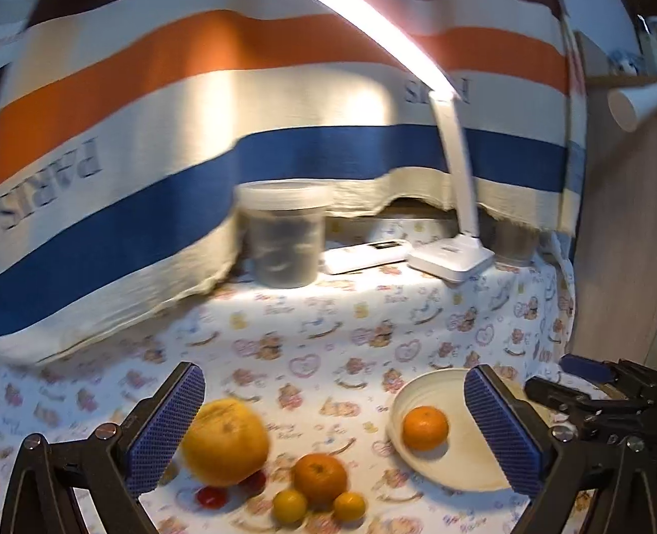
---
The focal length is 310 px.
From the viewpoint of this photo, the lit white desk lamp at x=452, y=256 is 36.9 centimetres away.
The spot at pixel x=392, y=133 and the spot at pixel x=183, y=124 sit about 25.0 centimetres from each other.
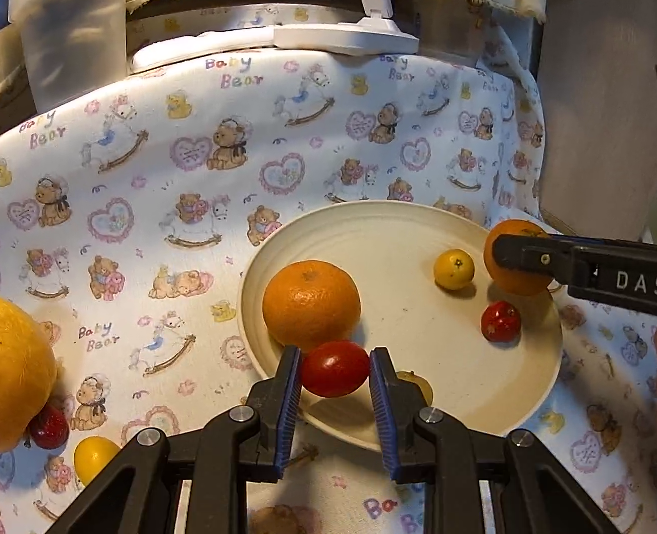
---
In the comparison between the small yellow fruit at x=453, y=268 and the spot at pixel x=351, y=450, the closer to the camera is the spot at pixel x=351, y=450.
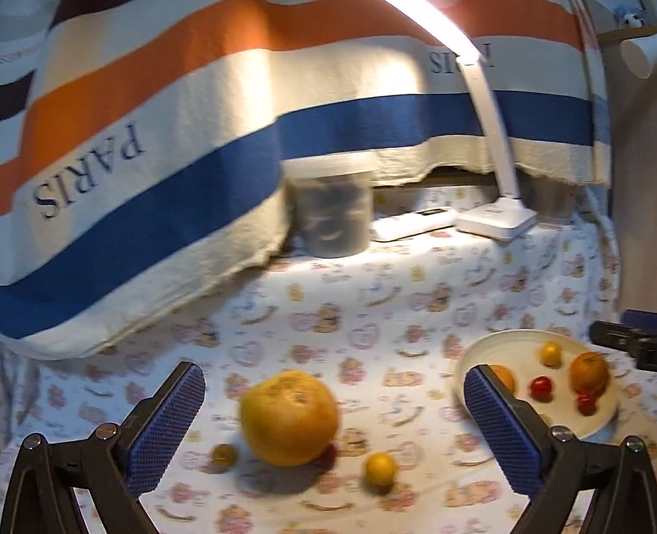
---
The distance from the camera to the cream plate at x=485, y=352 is 33.0 centimetres.
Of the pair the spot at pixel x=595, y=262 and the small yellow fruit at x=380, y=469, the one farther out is the spot at pixel x=595, y=262.
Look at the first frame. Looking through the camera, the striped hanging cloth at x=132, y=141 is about 20.5 centimetres away.
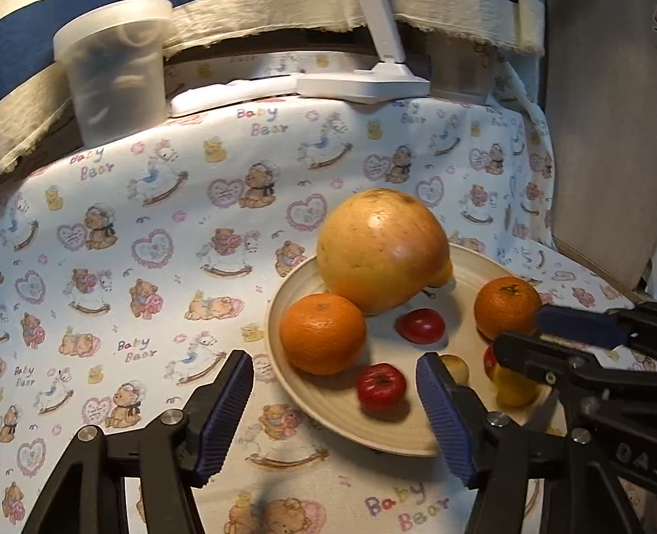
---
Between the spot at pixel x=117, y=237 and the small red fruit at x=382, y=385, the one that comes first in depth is the small red fruit at x=382, y=385.
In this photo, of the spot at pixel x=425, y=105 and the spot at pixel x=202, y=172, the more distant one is the spot at pixel x=425, y=105.
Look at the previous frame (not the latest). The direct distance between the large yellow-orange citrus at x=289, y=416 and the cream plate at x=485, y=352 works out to 25.2 centimetres.
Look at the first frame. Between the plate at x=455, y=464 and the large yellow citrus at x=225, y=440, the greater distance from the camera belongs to the plate.
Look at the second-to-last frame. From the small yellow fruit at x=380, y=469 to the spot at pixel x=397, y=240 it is 24.4 centimetres.
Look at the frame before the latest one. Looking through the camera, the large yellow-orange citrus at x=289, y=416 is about 20.5 centimetres away.
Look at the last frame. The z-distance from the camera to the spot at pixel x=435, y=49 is 26.7 centimetres.
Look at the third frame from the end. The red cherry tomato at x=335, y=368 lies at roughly 10.7 centimetres from the camera.
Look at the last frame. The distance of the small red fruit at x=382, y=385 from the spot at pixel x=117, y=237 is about 21.3 centimetres.
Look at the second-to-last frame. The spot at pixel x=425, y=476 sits 20.5 centimetres from the camera.
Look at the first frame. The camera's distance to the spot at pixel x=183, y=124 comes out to 21.5 centimetres.
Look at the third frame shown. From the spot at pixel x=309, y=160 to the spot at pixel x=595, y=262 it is 48.2 centimetres.
